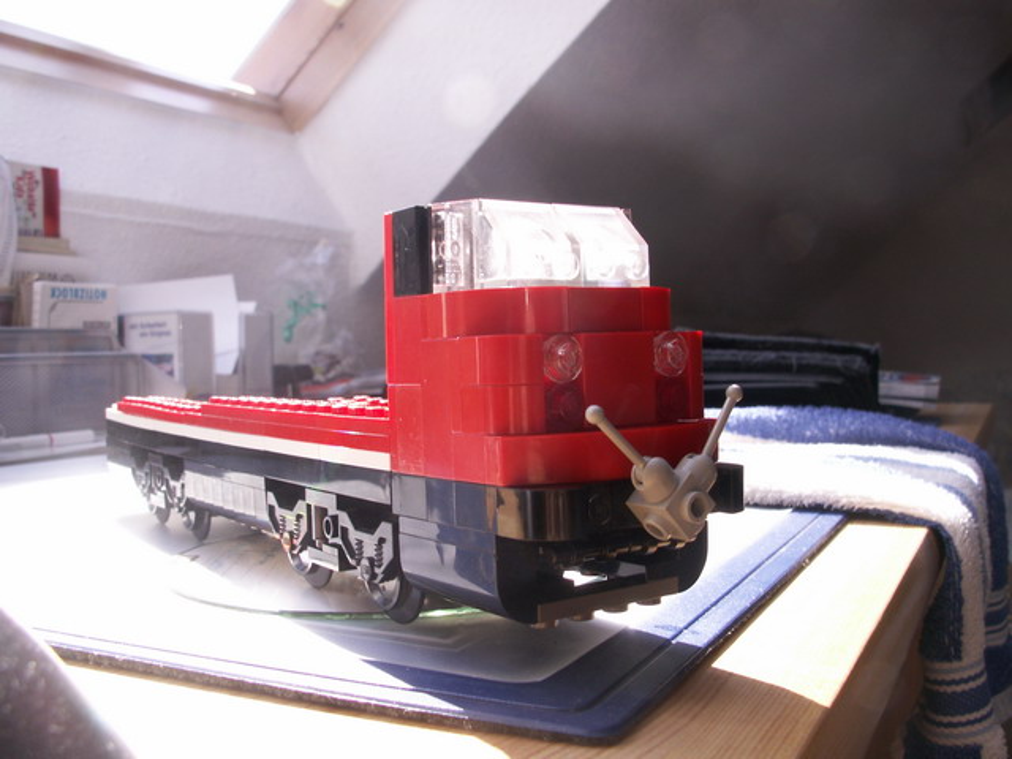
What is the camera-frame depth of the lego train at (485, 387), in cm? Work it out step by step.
Edge pixels: (109, 407), (738, 403)
True size parallel to the image plane: about 16.9 cm
Apparent size = sqrt((738 - 109)^2 + (407 - 403)^2) = 629 px
Focal length: about 1020 px
Distance from the camera = focal length * true size / apparent size = 1020 * 16.9 / 629 = 27.4 cm
